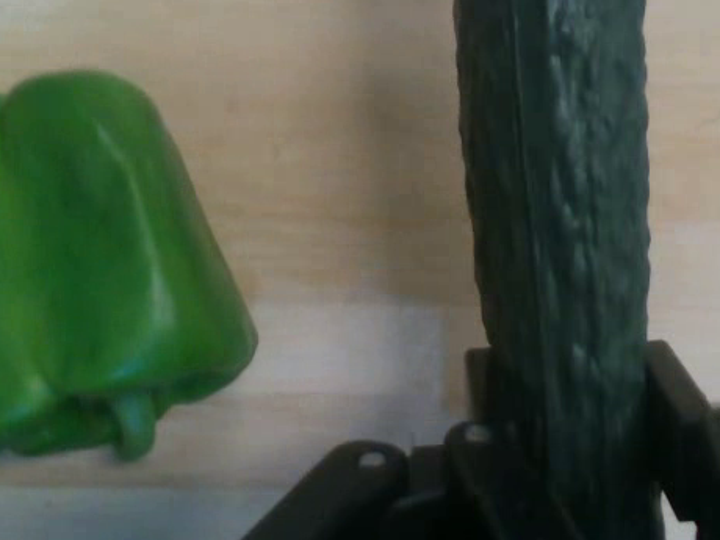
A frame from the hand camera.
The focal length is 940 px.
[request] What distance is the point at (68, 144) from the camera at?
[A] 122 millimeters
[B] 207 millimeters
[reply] B
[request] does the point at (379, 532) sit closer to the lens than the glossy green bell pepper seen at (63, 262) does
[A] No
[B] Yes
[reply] B
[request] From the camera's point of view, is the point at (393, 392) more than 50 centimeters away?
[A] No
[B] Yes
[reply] A
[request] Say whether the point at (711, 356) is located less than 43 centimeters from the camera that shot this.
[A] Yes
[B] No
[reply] A
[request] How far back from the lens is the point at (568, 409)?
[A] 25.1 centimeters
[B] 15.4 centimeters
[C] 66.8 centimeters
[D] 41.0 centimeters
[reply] B
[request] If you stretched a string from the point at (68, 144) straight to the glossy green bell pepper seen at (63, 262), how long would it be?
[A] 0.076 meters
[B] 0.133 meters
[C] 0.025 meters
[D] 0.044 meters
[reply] C
